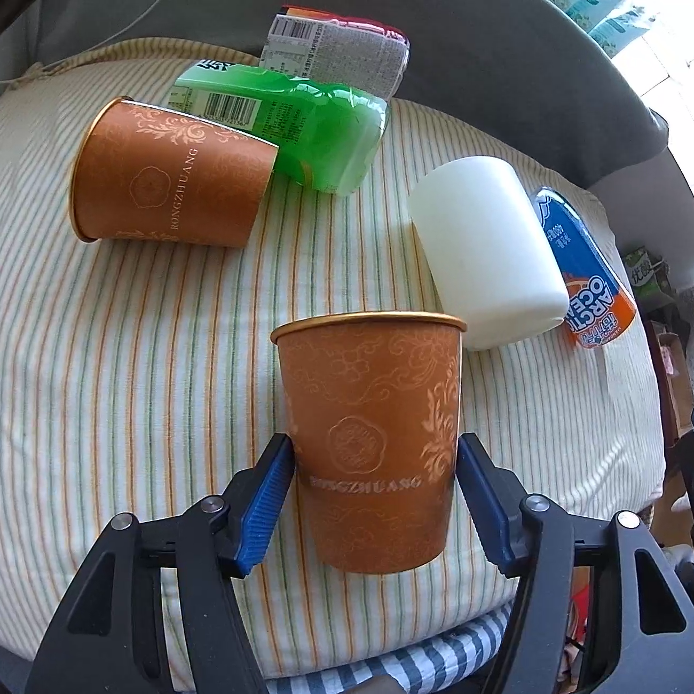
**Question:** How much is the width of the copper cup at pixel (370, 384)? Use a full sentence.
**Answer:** To fit around the copper cup at pixel (370, 384), the fingers should spread 5.3cm.

